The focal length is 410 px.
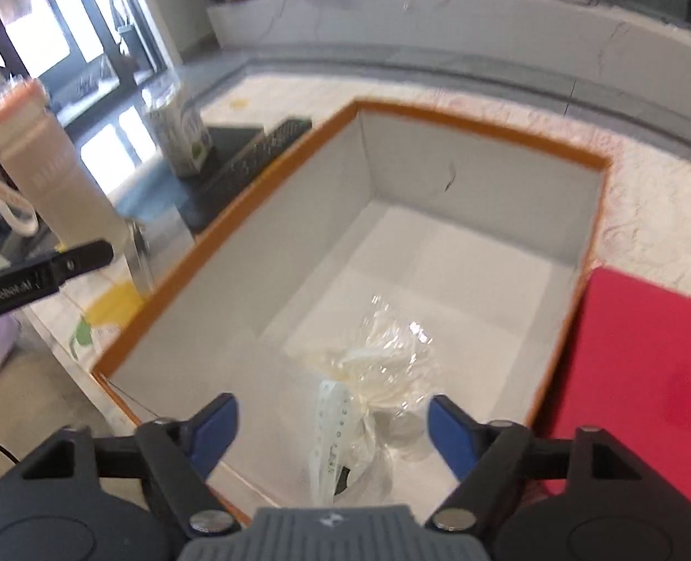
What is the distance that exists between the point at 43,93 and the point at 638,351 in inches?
20.44

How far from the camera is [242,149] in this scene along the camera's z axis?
519 millimetres

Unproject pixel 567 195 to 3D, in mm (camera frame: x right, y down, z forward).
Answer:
(169, -67, 279)

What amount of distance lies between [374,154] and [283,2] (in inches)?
77.56

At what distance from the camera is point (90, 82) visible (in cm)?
253.1

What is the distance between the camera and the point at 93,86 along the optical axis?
2.497 meters

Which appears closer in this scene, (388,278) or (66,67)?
(388,278)

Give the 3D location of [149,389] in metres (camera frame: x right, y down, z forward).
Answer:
(-0.130, 0.071, 0.246)

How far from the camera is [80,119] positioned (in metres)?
2.012

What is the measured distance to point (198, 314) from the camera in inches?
10.56

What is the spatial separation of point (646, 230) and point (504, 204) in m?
0.172

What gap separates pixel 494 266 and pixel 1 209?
52.7 cm

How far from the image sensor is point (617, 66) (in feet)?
3.830

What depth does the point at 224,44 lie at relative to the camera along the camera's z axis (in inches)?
87.45

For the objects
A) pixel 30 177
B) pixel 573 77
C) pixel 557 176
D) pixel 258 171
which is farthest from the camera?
pixel 573 77

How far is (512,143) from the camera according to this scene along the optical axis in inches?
11.00

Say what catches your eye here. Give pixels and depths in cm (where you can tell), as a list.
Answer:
- orange box (479, 125): 28.8 cm
- clear plastic bag (385, 368)

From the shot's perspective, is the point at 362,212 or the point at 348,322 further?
the point at 362,212
